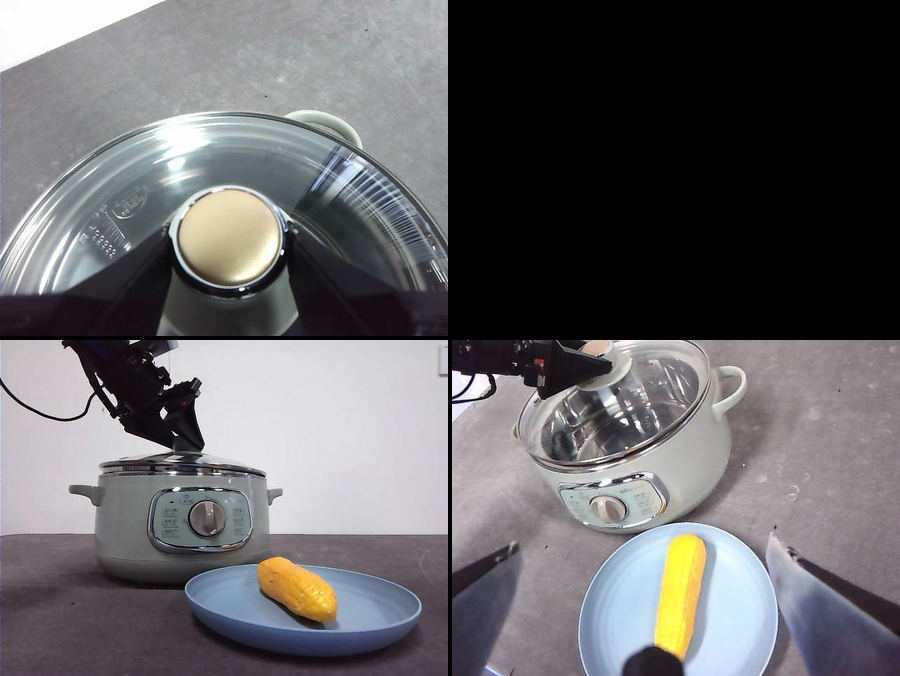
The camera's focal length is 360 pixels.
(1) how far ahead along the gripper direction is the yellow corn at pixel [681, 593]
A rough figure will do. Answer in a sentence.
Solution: Counting only the direction the gripper points, the yellow corn at pixel [681, 593] is ahead of the jaw tips by 7in.
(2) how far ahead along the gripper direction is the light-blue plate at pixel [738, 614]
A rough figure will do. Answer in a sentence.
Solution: Counting only the direction the gripper points, the light-blue plate at pixel [738, 614] is ahead of the jaw tips by 7in.
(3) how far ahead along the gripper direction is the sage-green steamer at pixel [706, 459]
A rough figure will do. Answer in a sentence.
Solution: Counting only the direction the gripper points, the sage-green steamer at pixel [706, 459] is ahead of the jaw tips by 11in.
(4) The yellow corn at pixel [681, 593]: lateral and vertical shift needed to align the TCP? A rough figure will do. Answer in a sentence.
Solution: To point right at the yellow corn at pixel [681, 593], I need to shift 1in right and 6in down.
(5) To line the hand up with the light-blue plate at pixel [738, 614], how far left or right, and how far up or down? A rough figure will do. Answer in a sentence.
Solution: The sideways and vertical offset from the gripper's axis to the light-blue plate at pixel [738, 614] is 3in right and 7in down.
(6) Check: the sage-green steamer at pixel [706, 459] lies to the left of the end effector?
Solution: no
